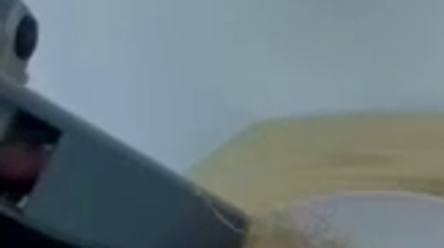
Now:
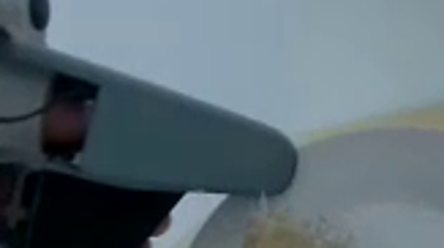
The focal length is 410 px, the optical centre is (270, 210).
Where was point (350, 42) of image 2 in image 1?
[332, 26]
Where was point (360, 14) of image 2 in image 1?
out of view
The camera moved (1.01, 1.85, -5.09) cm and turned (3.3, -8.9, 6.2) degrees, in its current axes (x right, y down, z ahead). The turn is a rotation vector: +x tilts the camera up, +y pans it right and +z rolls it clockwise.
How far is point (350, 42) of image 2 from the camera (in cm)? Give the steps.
Same point in image 1: (332, 26)
Lens distortion: too large to triangulate
Depth by eye ≈ 38.2 cm
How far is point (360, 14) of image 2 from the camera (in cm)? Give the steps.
Same point in image 1: out of view, so can't triangulate
Depth by eye ≈ 35.8 cm
